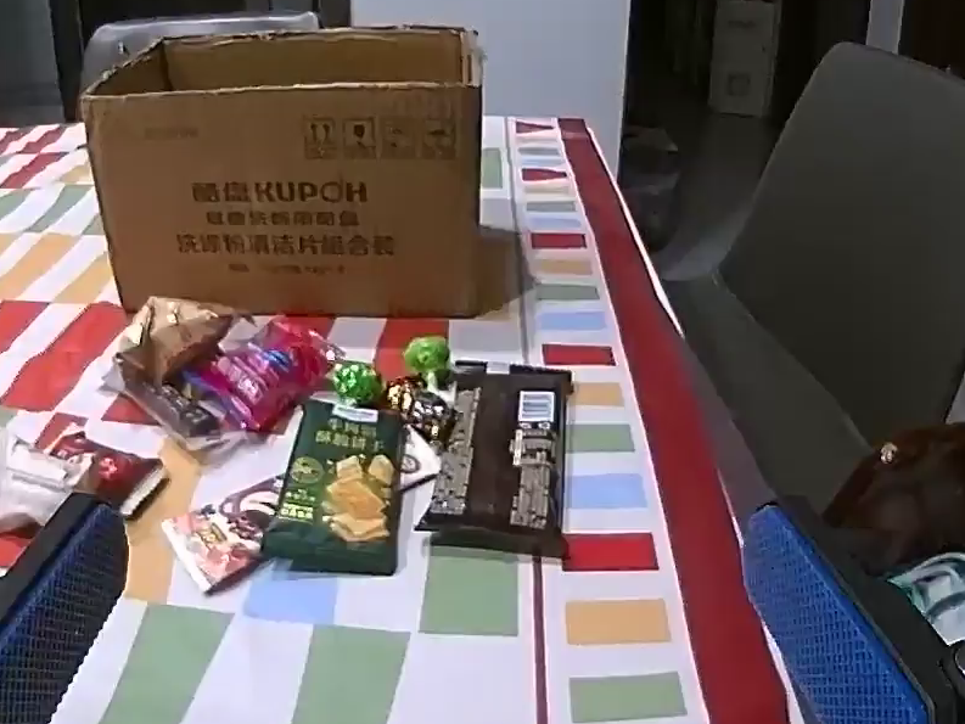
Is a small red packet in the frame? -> yes
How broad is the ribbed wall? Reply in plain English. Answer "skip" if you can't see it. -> skip
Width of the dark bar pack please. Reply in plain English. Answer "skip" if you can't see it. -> Somewhere near 2.2 inches.
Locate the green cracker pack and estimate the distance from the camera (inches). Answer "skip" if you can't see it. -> [337, 503], 11.8 inches
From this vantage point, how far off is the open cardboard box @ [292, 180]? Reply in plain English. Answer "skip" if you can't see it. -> The open cardboard box @ [292, 180] sits about 16.3 inches away.
